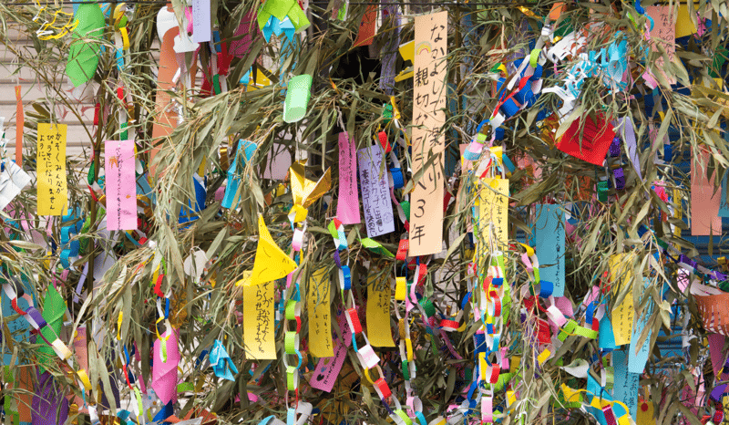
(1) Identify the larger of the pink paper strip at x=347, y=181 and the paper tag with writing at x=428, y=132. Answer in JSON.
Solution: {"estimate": "paper tag with writing"}
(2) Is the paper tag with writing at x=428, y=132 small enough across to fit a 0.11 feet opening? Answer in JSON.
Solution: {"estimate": false}
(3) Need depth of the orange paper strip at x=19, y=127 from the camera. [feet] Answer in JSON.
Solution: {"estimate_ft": 5.8}
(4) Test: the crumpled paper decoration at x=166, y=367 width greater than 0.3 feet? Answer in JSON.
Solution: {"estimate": false}
